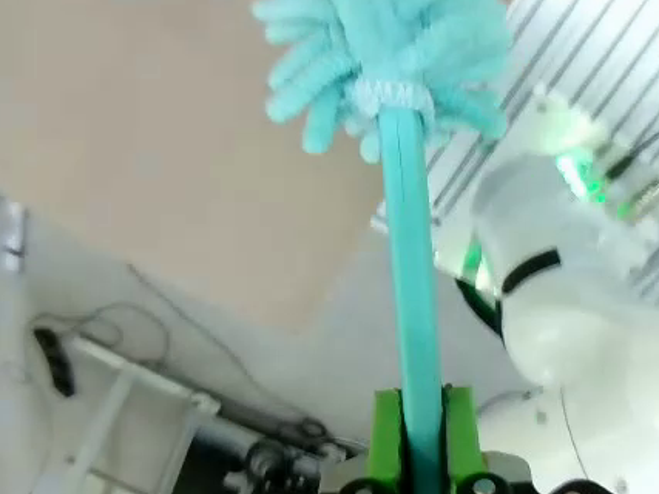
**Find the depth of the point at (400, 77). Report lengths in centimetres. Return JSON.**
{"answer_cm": 12.7}

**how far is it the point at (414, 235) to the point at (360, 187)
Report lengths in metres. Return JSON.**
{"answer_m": 0.354}

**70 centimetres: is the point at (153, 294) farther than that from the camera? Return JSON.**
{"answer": true}

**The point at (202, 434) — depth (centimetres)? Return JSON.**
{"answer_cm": 184.3}

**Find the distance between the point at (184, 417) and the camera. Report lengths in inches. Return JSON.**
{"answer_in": 73.1}

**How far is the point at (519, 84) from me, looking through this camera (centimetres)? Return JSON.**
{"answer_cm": 53.7}

